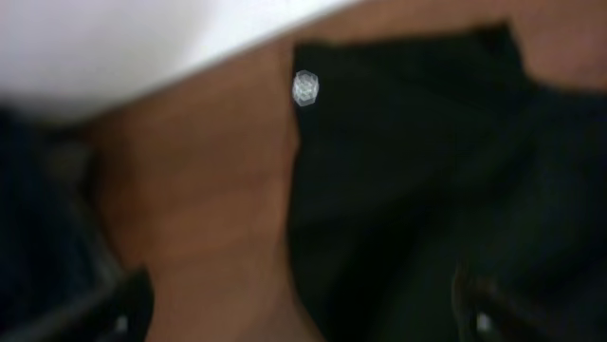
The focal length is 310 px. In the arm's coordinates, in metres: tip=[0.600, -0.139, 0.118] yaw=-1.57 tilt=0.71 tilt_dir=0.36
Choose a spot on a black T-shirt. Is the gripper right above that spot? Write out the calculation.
Black T-shirt: at (450, 172)
Going straight down, the gripper lands at: (353, 256)
Error right in the image ≈ 0.064 m
Error up in the image ≈ 0.054 m
Image right, in the arm's axes = (cos(yaw), sin(yaw)) = (cos(-1.57), sin(-1.57)) = (0.001, -1.000)
Image up, in the arm's axes = (-sin(yaw), cos(yaw)) = (1.000, 0.001)
Move = error right × image right + error up × image up = 0.064 × (0.001, -1.000) + 0.054 × (1.000, 0.001) = (0.054, -0.064) m
Goal = tip + move = (0.600, -0.139) + (0.054, -0.064) = (0.654, -0.203) m
Distance to move = √(0.054² + (-0.064)²) = 0.084 m
Lined up (within 0.02 m)? 0.084 ≥ 0.02, so no
